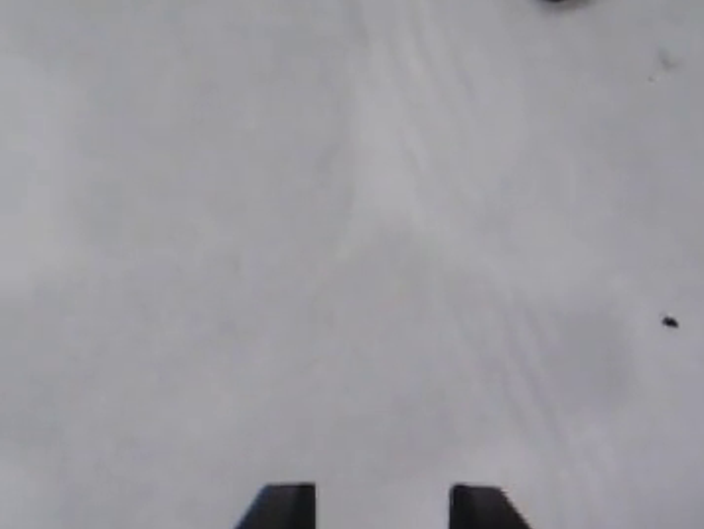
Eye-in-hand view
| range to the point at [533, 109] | 26 cm |
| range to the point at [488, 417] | 24 cm |
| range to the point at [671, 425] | 25 cm |
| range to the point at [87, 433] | 23 cm |
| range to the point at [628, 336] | 25 cm |
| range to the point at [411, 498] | 24 cm |
